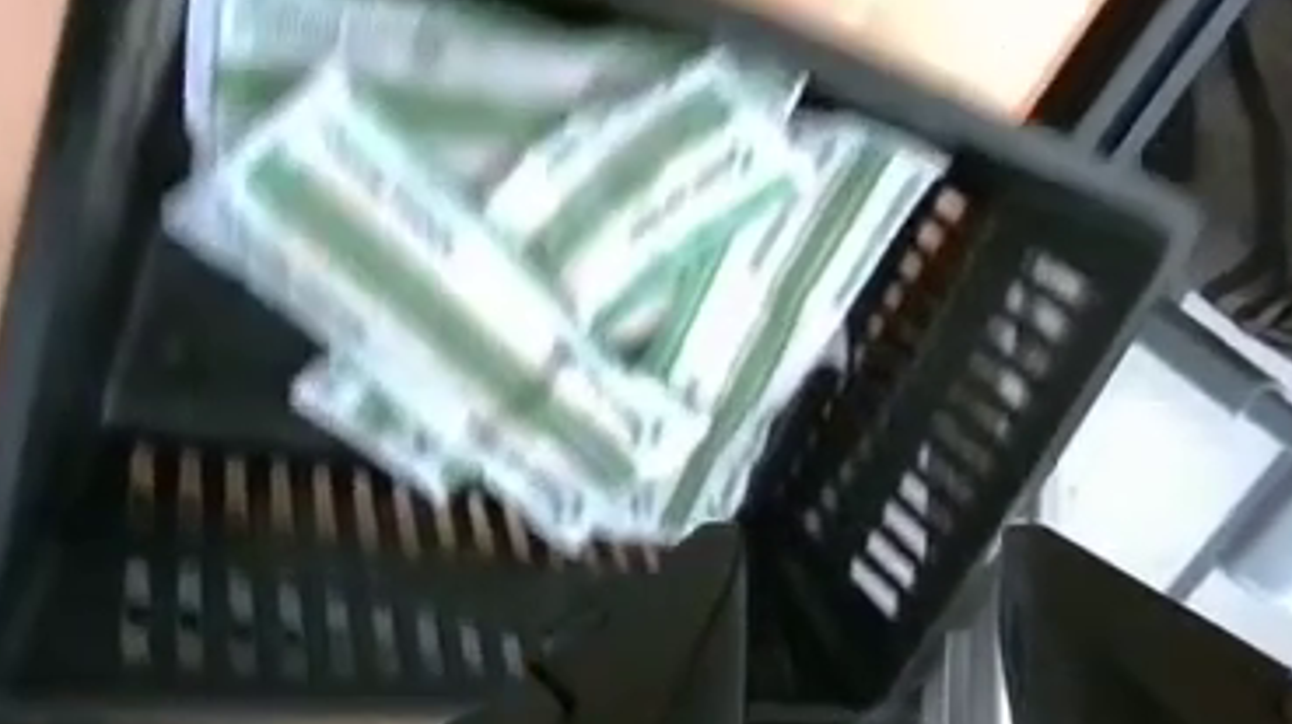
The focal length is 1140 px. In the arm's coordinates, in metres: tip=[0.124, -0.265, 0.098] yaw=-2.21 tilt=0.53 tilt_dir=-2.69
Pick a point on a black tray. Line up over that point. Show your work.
Black tray: pixel (61, 491)
Spot straight below the gripper: (520, 201)
Error right in the picture ≈ -0.075 m
Error up in the picture ≈ -0.032 m
Picture right, in the arm's axes = (cos(yaw), sin(yaw)) = (cos(-2.21), sin(-2.21)) = (-0.597, -0.803)
Picture up, in the arm's axes = (-sin(yaw), cos(yaw)) = (0.803, -0.597)
Move = error right · picture right + error up · picture up = -0.075 · (-0.597, -0.803) + (-0.032) · (0.803, -0.597) = (0.019, 0.079) m
New position = tip + move = (0.124, -0.265) + (0.019, 0.079) = (0.143, -0.186) m
Distance to move = √(0.019² + 0.079²) = 0.081 m
Lined up to begin with (within 0.02 m)? 0.081 ≥ 0.02, so no
